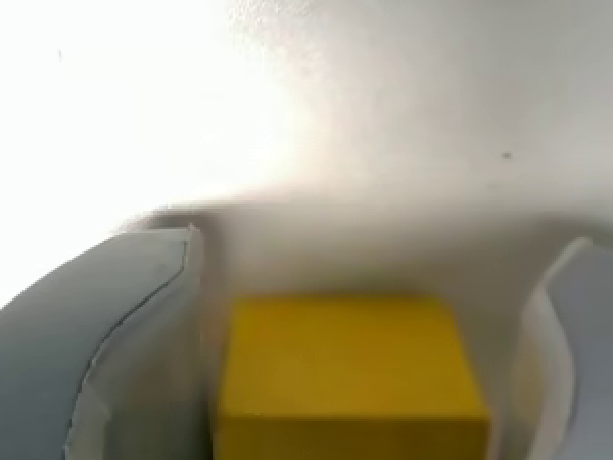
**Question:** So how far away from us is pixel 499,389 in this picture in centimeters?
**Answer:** 16 cm

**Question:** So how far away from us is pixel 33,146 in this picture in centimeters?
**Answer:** 14 cm

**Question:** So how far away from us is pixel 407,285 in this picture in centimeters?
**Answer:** 15 cm

